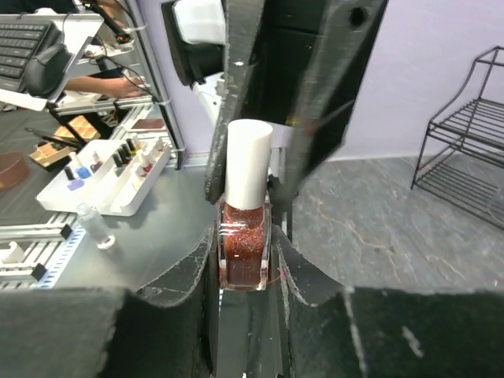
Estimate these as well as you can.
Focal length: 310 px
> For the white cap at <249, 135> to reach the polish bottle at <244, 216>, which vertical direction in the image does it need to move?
down
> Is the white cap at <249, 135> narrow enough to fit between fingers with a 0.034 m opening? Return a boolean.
true
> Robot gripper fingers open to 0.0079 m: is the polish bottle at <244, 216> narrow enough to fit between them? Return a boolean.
false
